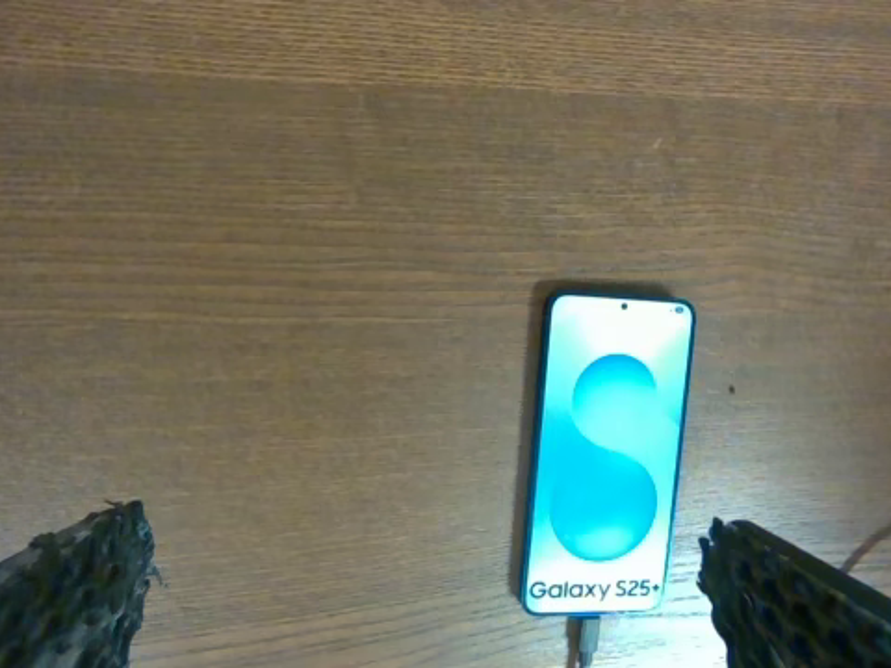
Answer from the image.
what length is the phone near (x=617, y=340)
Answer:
about 157 mm
